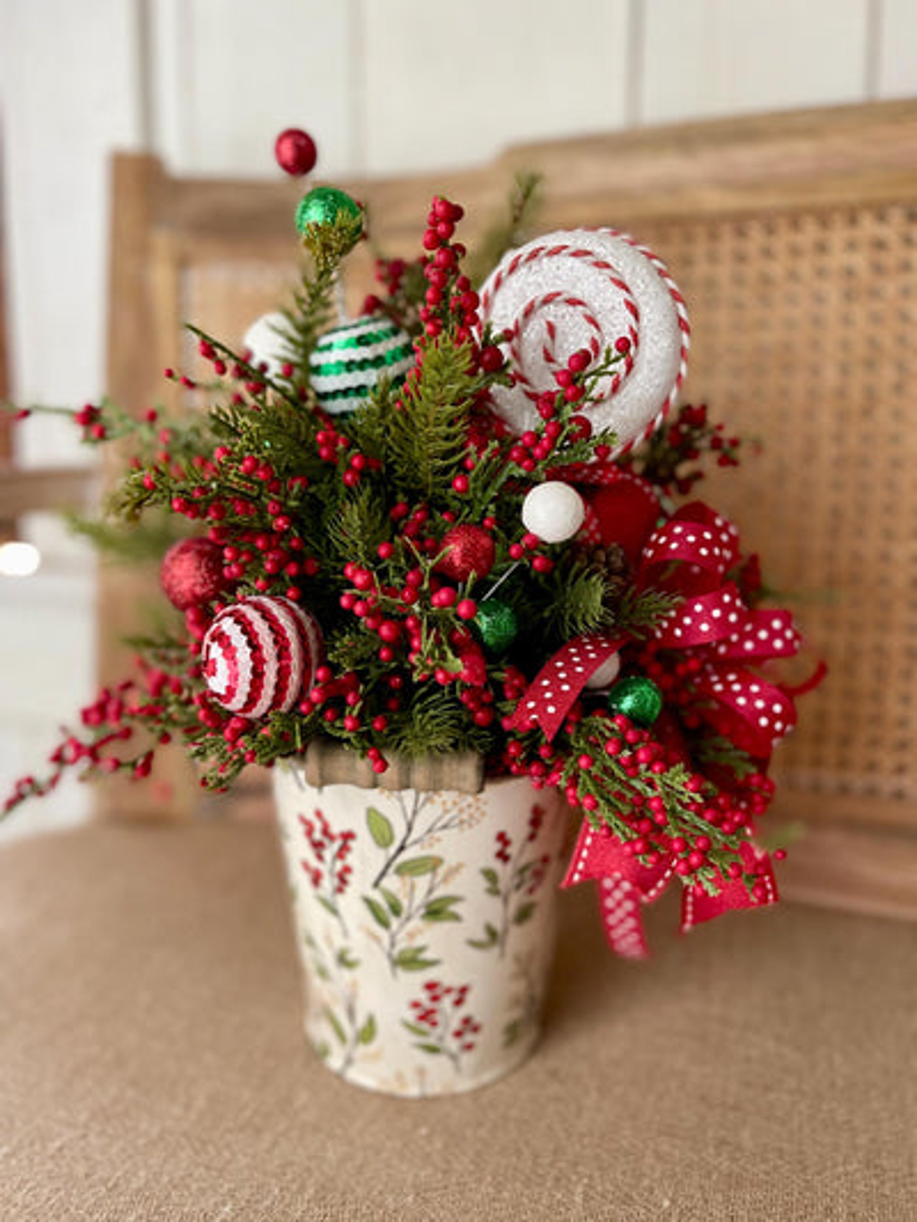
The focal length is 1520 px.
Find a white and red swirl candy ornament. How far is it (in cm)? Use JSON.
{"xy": [590, 319], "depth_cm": 78.0}
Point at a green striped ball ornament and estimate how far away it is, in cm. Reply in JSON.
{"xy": [358, 361], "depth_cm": 80.1}
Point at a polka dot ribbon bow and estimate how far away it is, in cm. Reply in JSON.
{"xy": [711, 693], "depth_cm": 82.8}
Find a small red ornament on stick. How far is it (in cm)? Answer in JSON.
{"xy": [193, 572], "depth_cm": 80.6}
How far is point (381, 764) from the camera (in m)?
0.76
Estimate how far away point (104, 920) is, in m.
1.03
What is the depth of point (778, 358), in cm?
103.5
